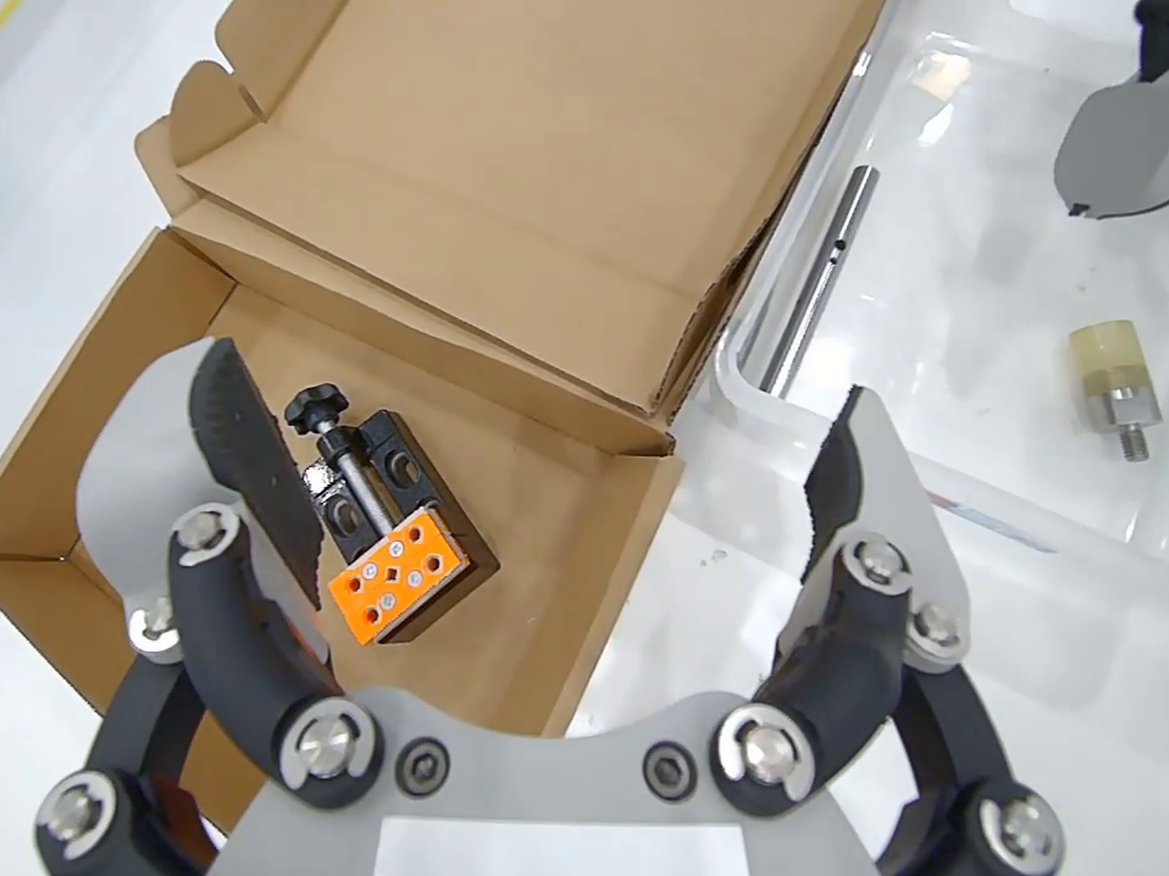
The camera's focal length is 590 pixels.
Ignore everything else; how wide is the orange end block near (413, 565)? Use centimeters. 3.3 cm
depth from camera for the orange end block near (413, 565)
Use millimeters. 253 mm
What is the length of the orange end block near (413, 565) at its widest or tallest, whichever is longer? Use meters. 0.058 m
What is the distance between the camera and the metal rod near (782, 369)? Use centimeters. 28.6 cm
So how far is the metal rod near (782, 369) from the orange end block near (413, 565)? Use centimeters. 19.7 cm
